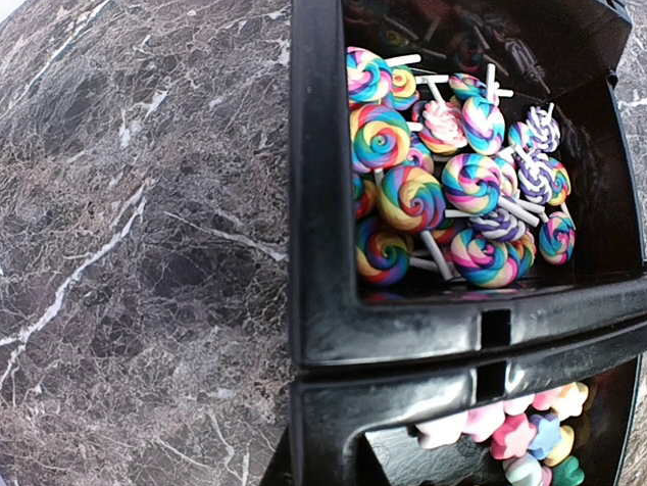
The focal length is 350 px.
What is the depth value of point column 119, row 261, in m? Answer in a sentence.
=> From where the picture was taken, point column 119, row 261 is about 0.185m away.
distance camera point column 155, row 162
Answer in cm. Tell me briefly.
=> Point column 155, row 162 sits 18.8cm from the camera.
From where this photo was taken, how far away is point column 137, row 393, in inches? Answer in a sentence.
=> Point column 137, row 393 has a depth from the camera of 7.0in.
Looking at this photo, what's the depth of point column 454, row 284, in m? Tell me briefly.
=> The camera is separated from point column 454, row 284 by 0.134m.
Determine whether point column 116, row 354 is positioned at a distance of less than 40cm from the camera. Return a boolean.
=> True
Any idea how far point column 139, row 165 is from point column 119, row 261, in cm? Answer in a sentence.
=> Measured in 3D, the distance from point column 139, row 165 to point column 119, row 261 is 5.9cm.
